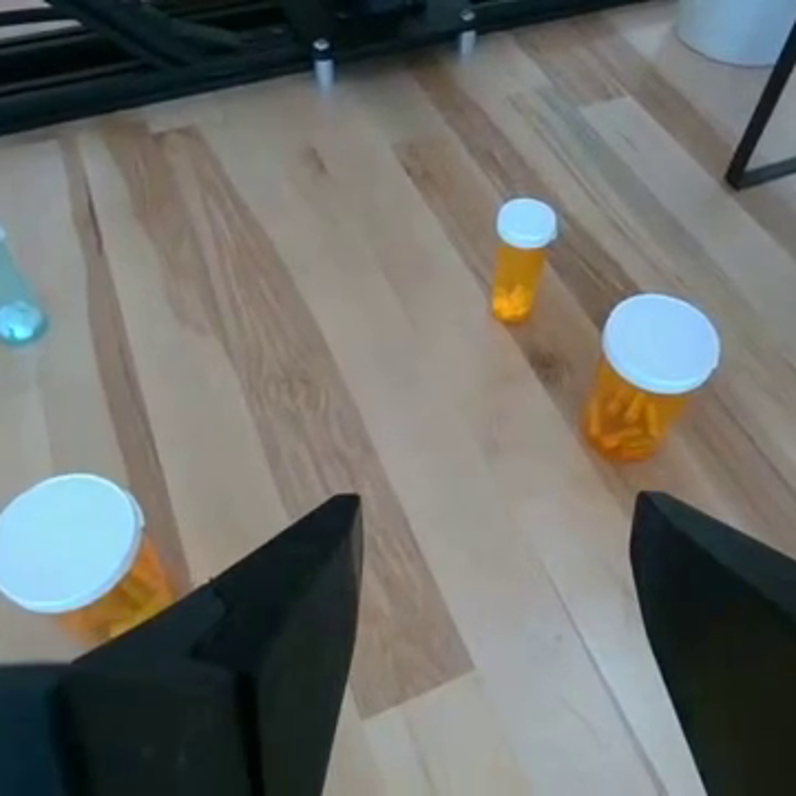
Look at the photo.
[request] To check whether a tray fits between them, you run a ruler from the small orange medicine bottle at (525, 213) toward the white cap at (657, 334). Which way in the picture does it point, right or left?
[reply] right
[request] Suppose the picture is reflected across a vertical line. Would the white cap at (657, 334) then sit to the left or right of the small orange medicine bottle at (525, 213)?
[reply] left
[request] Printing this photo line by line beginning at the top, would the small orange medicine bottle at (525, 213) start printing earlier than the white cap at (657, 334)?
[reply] yes
